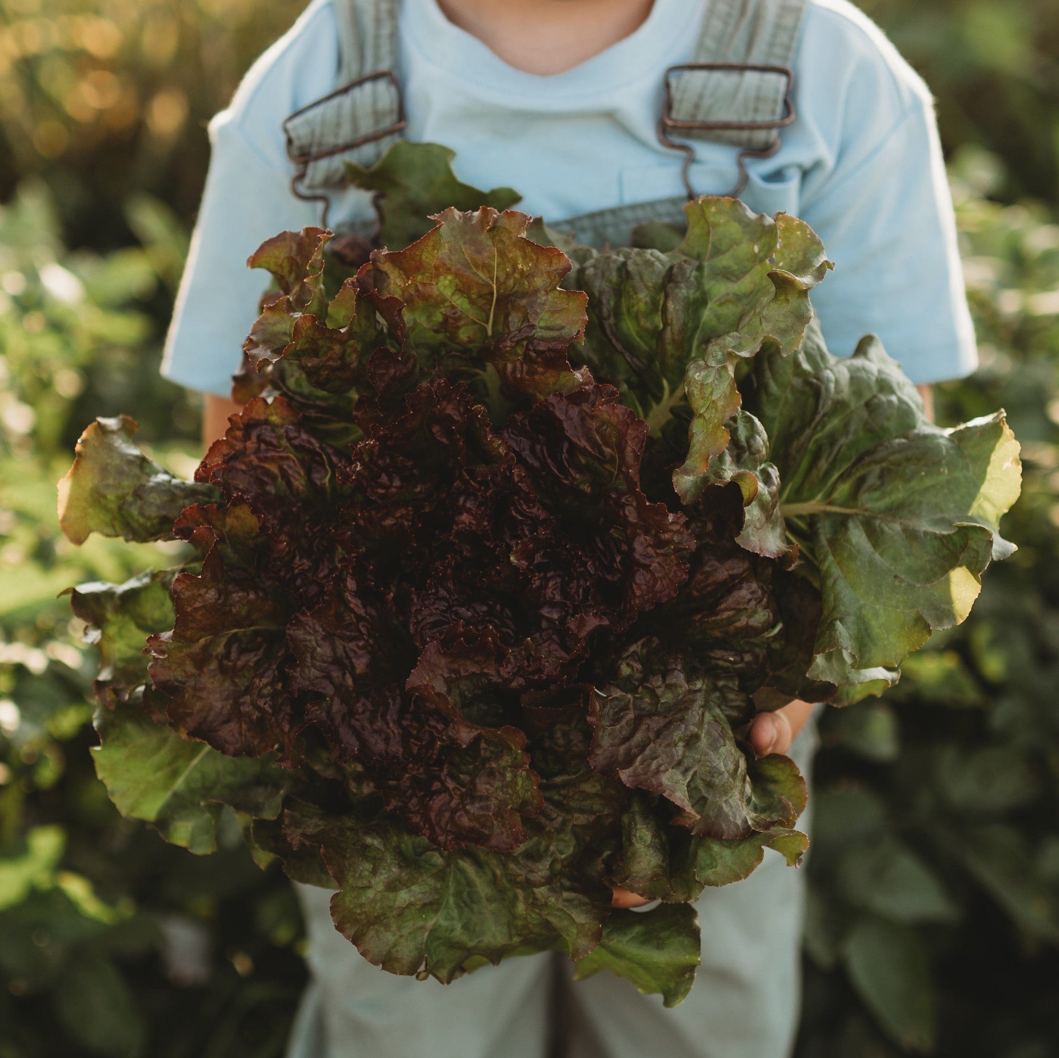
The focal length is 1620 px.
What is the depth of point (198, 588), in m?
0.536
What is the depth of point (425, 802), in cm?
54.2
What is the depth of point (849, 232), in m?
0.625
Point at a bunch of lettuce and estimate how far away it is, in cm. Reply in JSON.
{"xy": [527, 583], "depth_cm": 54.3}
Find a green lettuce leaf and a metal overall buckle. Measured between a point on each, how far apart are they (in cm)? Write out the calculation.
Green lettuce leaf: pixel (880, 503), depth ≈ 55.9 cm
Metal overall buckle: pixel (341, 147), depth ≈ 61.3 cm
Gap in the image plane ≈ 23.6 cm
Depth gap = 61.3 − 55.9 = 5.4 cm
Straight-line distance = √(gap in the image plane² + depth gap²) = √(23.6² + 5.4²) = 24.2 cm
